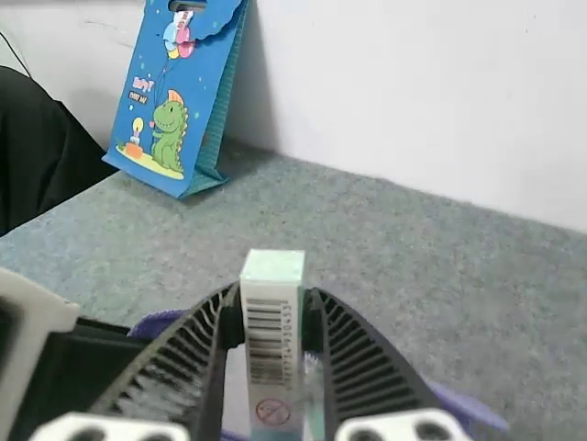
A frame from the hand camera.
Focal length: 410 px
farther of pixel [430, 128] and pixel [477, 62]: pixel [430, 128]
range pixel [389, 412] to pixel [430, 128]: 394 mm
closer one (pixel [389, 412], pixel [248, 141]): pixel [389, 412]
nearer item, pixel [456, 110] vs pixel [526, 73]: pixel [526, 73]
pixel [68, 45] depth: 756 mm
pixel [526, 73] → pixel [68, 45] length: 764 mm
